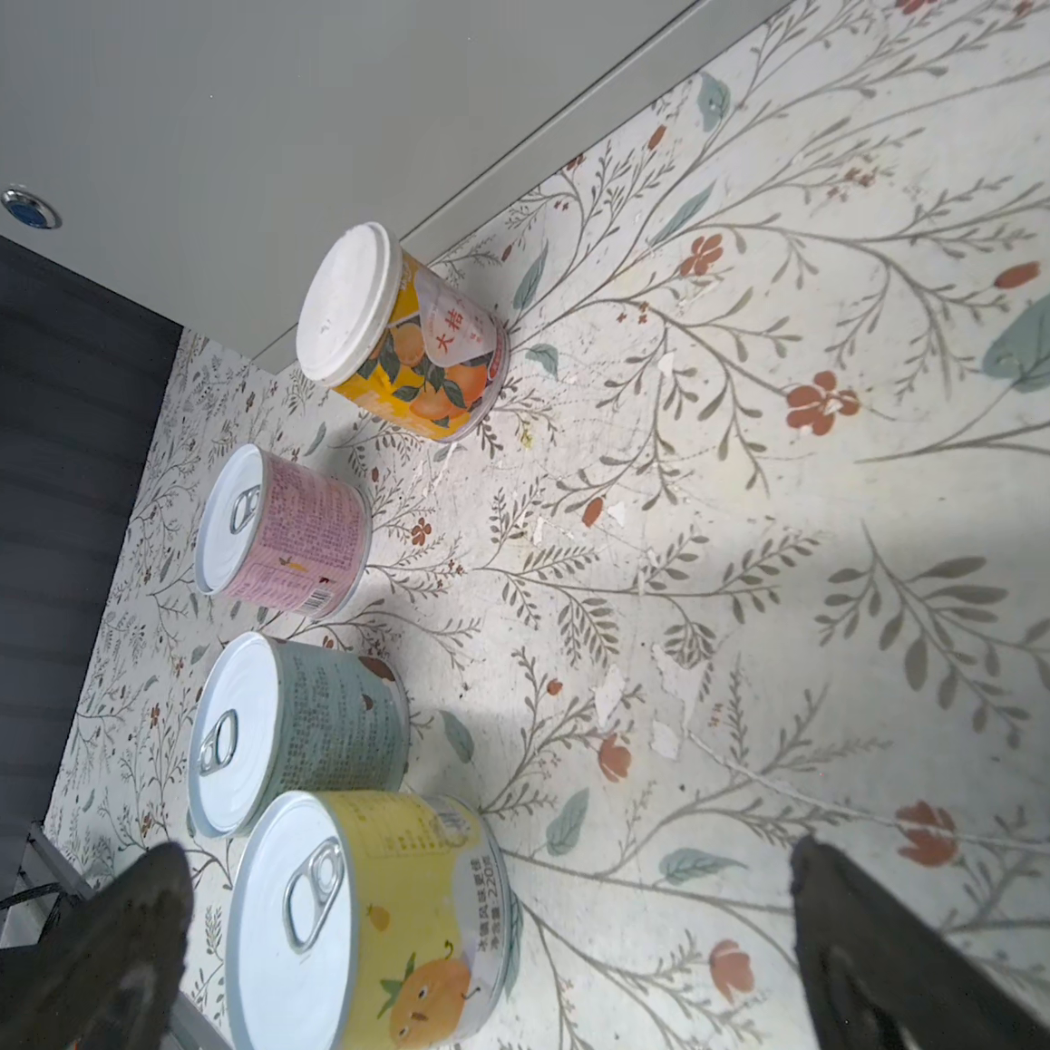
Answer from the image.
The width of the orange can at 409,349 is 6 cm.
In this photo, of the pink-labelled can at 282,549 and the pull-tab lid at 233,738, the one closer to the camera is the pull-tab lid.
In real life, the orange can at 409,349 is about 9 cm long.
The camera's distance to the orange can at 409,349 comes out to 25 cm.
